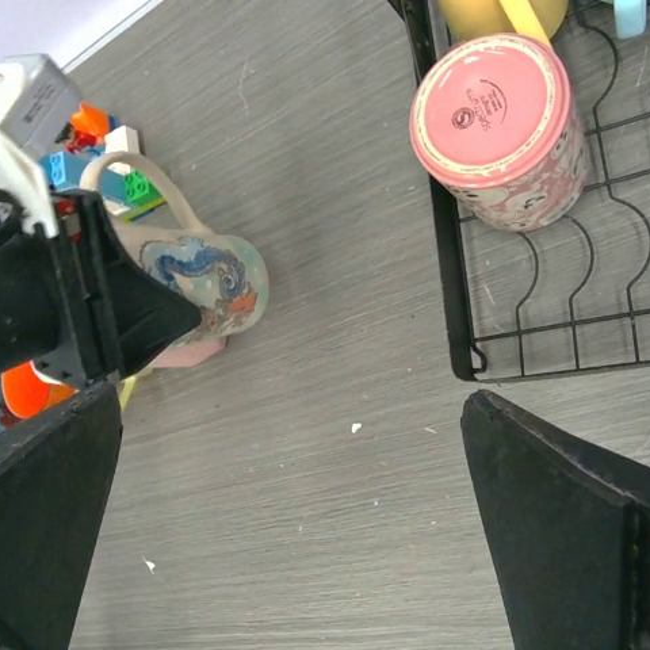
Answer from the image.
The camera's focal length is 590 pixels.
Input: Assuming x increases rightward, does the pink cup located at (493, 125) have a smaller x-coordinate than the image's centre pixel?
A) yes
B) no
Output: B) no
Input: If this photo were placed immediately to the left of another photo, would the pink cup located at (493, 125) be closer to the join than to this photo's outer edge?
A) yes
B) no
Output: A) yes
